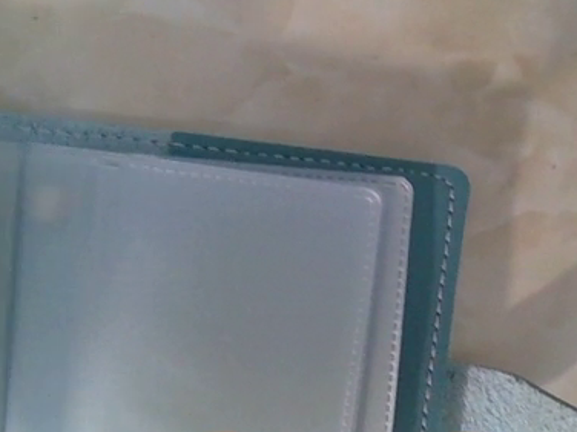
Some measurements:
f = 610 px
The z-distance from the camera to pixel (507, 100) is 12.4 centimetres.
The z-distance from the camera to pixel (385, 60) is 12.1 centimetres.
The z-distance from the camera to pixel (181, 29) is 11.6 centimetres.
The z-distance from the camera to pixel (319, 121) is 12.0 centimetres.
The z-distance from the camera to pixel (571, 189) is 12.7 centimetres.
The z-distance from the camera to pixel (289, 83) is 11.9 centimetres.
